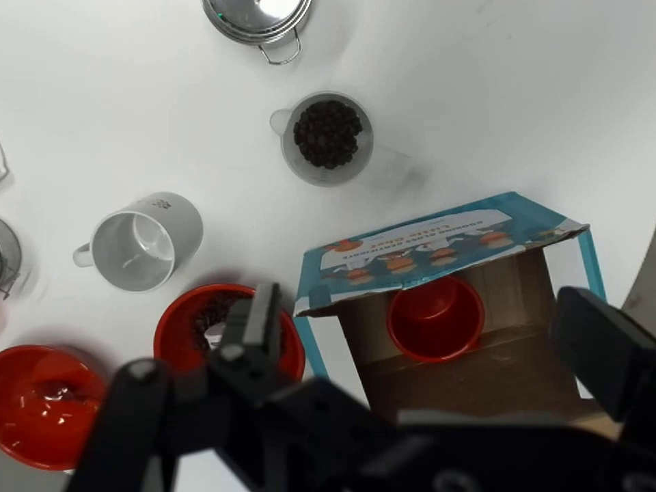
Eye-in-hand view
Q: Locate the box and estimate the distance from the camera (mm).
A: (423, 256), 439 mm
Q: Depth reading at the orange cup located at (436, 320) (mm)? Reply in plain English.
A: The camera is 568 mm from the orange cup located at (436, 320).
